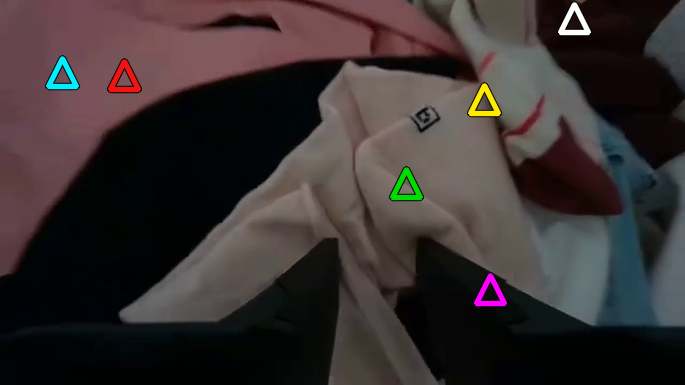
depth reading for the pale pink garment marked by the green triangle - 9cm.
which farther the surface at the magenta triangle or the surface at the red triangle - The surface at the red triangle.
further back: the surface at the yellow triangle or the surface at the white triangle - The surface at the white triangle.
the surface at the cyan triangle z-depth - 11cm.
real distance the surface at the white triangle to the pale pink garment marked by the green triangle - 20cm.
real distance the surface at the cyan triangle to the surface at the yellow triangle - 13cm.
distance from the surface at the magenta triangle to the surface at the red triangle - 12cm.
